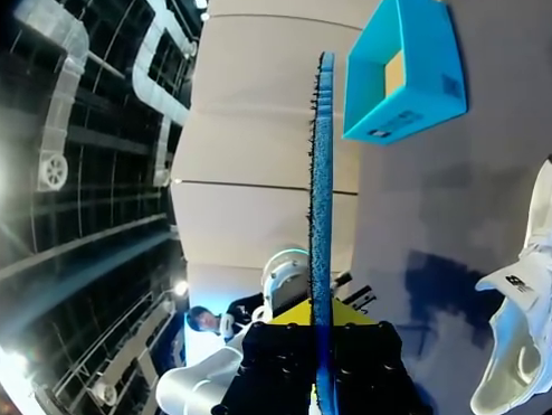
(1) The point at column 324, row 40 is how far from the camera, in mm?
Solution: 1527 mm
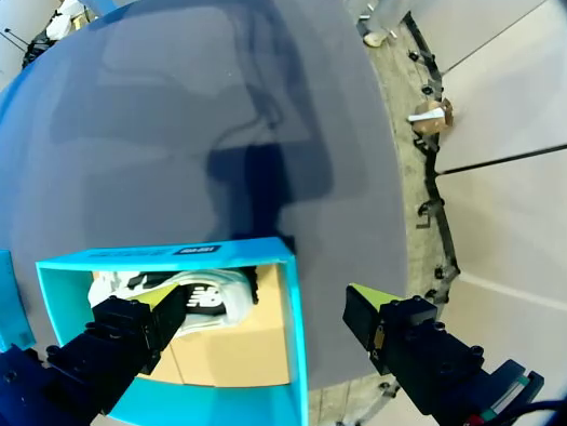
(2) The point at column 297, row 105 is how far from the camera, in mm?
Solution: 357 mm
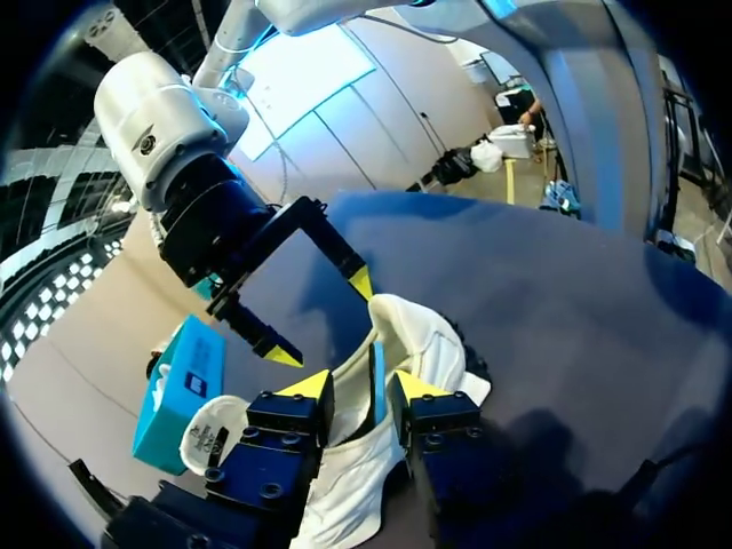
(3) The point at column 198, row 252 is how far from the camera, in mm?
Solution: 112 mm
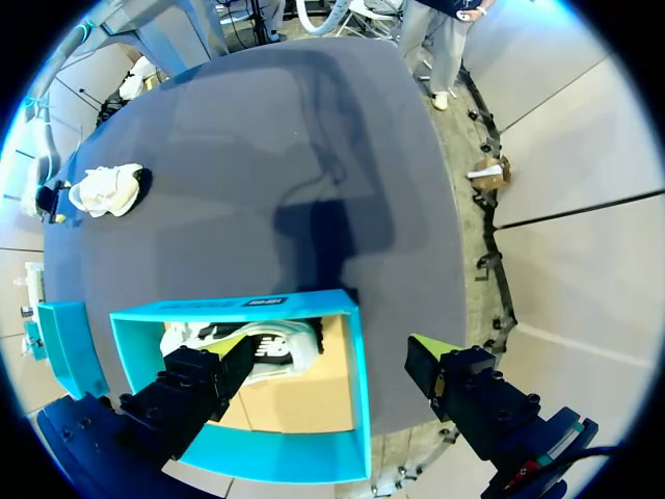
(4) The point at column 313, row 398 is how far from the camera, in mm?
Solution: 336 mm
